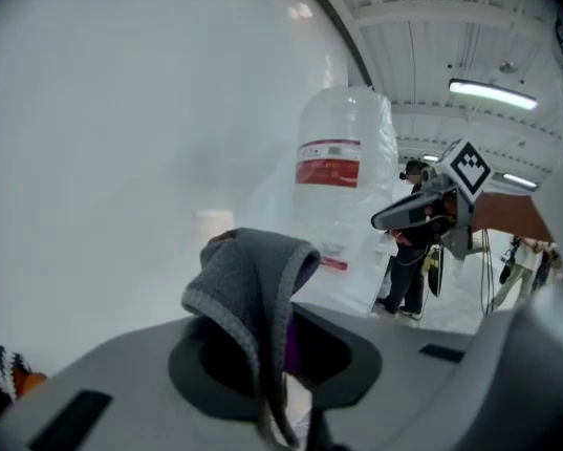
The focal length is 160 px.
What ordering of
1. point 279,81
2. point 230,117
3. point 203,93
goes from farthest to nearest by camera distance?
point 279,81 → point 230,117 → point 203,93

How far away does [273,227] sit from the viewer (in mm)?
707

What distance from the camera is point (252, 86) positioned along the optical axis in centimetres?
46.0

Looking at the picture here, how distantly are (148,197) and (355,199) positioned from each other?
0.49m

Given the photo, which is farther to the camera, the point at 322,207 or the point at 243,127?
the point at 243,127

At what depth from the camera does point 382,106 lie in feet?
0.94

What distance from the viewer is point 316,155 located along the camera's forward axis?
33.4 cm

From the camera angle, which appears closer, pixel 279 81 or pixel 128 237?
pixel 128 237

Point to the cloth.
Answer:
(248, 283)

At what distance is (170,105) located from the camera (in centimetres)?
29.7

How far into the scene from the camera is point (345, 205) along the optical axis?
1.077ft

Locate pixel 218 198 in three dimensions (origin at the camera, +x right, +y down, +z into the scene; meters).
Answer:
(-0.201, -0.086, 0.481)

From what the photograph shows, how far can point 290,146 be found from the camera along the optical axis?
27.14 inches

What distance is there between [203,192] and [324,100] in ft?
1.35

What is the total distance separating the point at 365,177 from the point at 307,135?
0.17 meters

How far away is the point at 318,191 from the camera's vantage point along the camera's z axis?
13.73 inches

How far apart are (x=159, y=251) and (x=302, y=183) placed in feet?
1.38

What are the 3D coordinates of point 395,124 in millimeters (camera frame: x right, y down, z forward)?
(2357, -2061, 2526)
